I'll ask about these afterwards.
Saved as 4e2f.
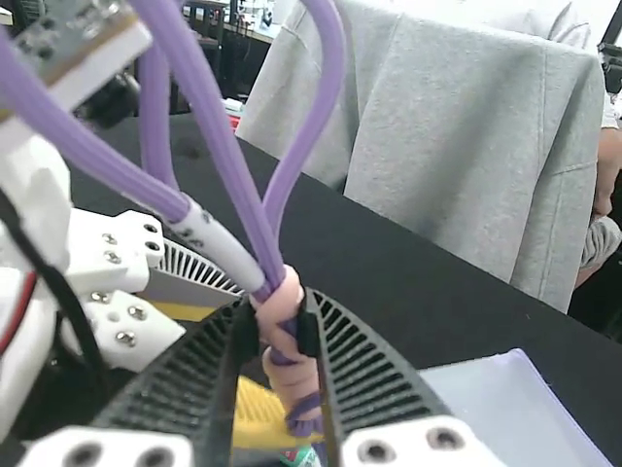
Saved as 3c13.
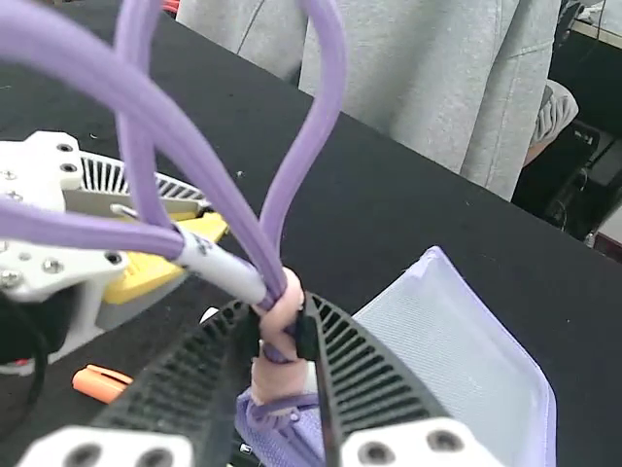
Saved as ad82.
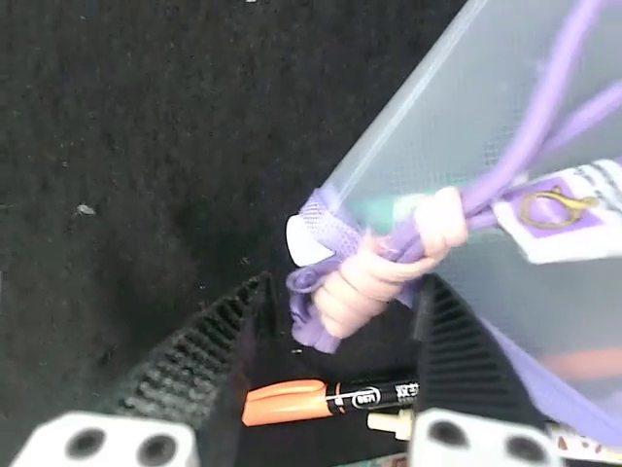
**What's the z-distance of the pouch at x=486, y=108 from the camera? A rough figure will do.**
15 cm.

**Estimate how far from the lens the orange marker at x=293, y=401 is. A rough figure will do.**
18 cm.

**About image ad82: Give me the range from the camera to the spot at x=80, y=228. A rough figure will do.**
22 cm.

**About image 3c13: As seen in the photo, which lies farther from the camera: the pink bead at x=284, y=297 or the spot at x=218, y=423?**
The pink bead at x=284, y=297.

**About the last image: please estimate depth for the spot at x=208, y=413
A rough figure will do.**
8 cm.

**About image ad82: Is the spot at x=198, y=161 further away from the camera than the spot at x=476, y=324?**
Yes.

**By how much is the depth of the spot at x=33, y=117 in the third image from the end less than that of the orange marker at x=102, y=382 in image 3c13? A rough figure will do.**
17 cm.

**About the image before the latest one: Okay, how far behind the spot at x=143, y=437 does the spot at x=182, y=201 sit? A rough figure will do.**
11 cm.

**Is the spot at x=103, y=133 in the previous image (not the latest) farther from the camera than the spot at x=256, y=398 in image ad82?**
Yes.

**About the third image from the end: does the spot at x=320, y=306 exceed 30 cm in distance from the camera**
No.

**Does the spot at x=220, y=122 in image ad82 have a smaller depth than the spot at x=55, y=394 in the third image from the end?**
No.

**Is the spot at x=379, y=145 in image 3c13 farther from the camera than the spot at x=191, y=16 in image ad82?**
Yes.

